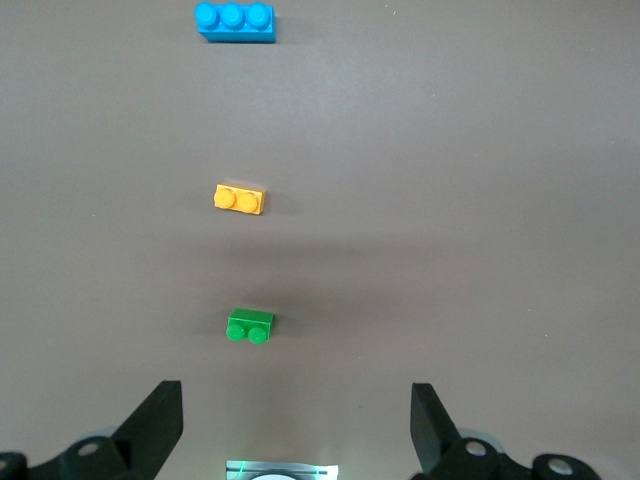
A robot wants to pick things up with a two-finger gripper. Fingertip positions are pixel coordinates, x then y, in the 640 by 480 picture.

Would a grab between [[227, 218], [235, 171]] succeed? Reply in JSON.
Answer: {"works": true}

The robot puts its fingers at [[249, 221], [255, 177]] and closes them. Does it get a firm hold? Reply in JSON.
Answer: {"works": true}

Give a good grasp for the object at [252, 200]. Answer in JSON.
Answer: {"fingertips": [[239, 214], [244, 180]]}

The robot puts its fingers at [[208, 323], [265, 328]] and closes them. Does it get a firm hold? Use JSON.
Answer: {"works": false, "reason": "finger_hits_object"}

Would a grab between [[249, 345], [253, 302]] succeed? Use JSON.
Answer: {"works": true}

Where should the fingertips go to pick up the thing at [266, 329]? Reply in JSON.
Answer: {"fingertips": [[222, 319], [279, 328]]}

